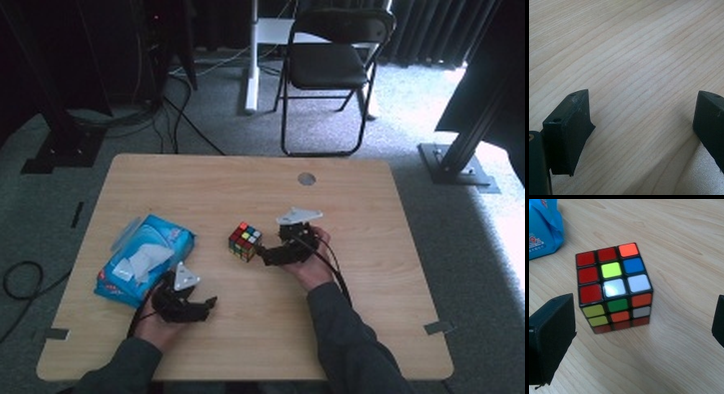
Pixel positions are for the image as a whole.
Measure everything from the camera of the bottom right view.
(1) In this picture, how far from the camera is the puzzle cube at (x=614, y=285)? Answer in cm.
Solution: 13.2 centimeters.
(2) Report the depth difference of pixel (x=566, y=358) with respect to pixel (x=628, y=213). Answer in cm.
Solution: -12.1 centimeters.
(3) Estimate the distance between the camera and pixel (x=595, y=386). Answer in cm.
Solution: 14.6 centimeters.
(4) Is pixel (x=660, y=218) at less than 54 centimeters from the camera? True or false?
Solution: True.
